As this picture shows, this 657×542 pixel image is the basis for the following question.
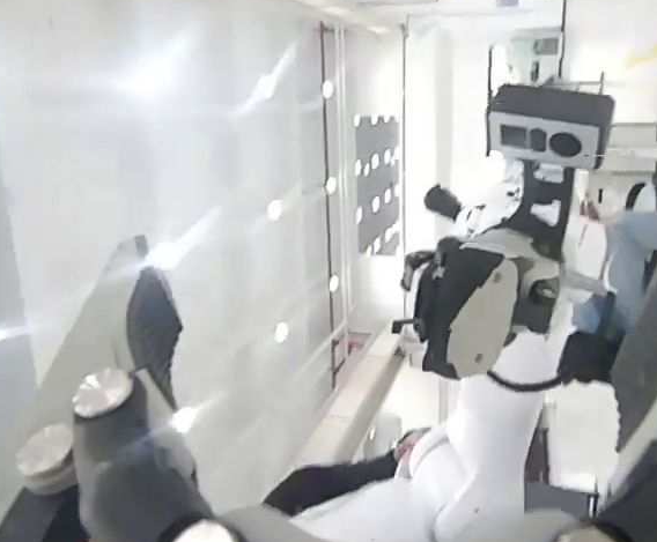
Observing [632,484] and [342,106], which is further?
[342,106]

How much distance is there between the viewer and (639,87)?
402.8 centimetres

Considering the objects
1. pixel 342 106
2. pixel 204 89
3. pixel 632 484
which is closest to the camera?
pixel 632 484

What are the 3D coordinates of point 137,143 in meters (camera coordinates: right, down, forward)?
(-1.897, -1.342, 5.417)

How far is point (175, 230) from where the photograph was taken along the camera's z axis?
5857mm

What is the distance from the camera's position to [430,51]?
735.8 cm

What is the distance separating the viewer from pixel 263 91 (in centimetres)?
681.9

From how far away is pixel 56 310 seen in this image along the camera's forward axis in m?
4.901

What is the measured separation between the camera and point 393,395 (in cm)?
753.9

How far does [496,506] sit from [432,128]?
302.83 inches

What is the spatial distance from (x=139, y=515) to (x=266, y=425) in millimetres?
7428

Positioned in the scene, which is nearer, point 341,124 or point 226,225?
point 226,225

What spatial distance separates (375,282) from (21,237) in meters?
4.973

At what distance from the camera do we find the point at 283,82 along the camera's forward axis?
715.8 centimetres

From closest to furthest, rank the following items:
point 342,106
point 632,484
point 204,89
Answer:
point 632,484 → point 204,89 → point 342,106

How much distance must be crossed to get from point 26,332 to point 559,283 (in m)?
5.201

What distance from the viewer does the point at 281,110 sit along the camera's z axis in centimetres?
715.1

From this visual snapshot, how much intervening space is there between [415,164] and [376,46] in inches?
76.44

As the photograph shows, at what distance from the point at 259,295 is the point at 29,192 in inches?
117.93

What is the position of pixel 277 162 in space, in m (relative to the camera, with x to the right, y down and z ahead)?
(-0.654, -1.552, 7.134)

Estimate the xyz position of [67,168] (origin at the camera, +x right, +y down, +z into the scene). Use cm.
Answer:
(-228.3, -97.3, 489.4)

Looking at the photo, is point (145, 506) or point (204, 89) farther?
point (204, 89)

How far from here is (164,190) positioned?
5.713 metres
